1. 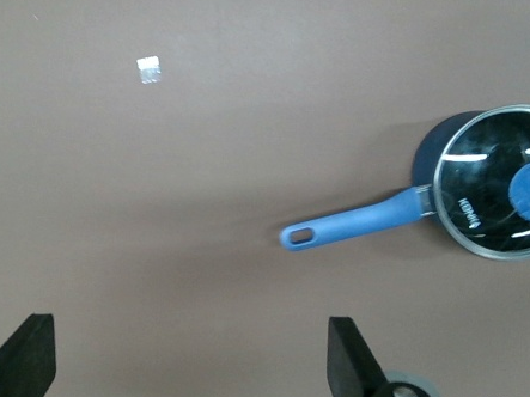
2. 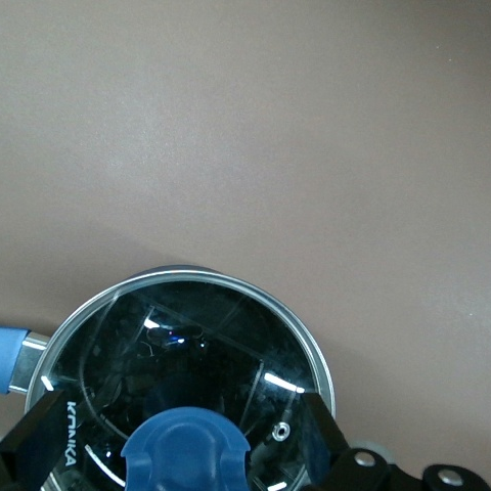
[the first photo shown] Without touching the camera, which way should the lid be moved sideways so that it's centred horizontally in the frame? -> left
